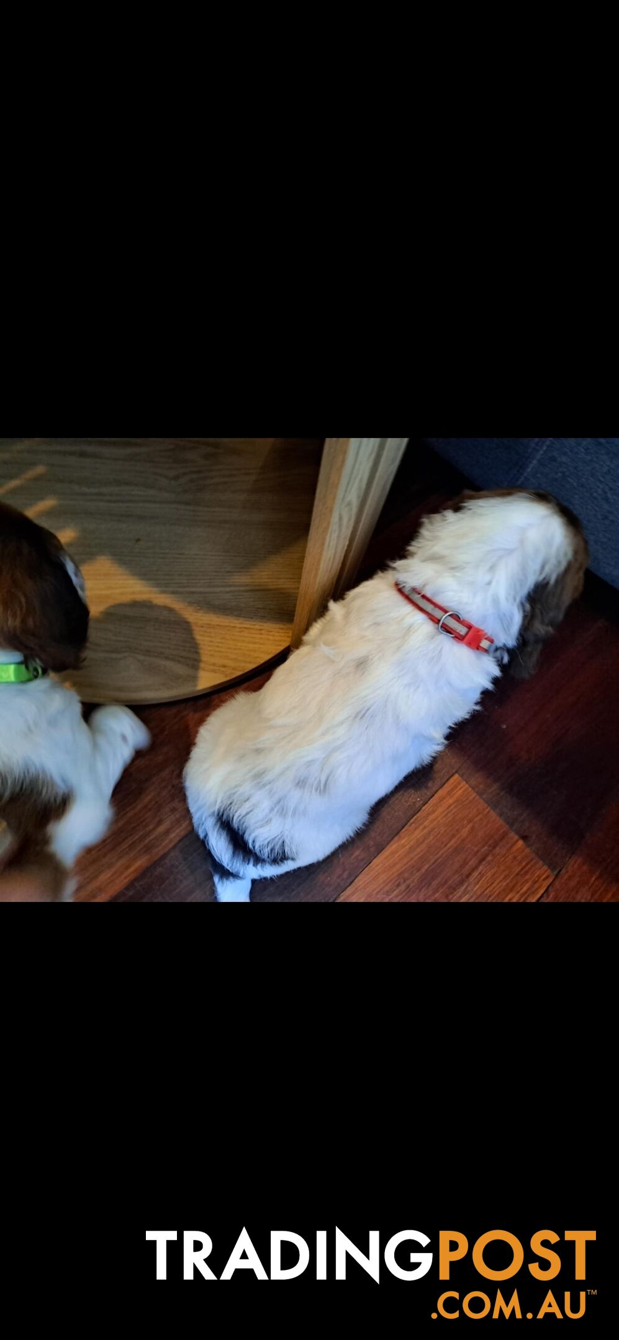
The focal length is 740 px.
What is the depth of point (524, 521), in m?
0.467
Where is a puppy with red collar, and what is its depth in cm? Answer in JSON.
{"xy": [382, 682], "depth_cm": 46.6}
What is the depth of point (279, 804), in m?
0.477
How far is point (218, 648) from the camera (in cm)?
66.4
